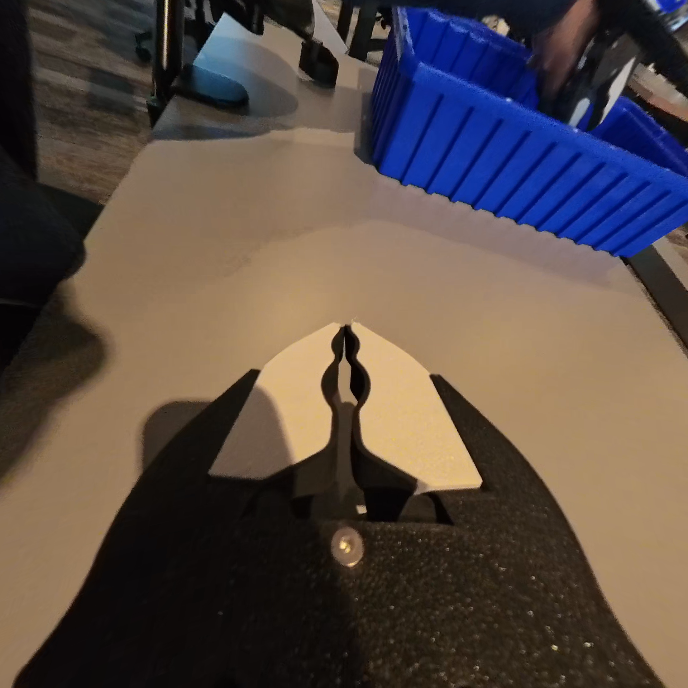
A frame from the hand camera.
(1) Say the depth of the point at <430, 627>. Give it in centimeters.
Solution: 4.2cm
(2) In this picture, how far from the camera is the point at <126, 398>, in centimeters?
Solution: 14.9cm
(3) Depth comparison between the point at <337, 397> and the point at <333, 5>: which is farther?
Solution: The point at <333, 5>
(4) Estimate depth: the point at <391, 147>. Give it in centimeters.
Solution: 30.2cm
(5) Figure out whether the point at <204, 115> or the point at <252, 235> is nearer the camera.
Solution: The point at <252, 235>
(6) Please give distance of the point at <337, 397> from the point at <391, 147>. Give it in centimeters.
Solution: 27.2cm
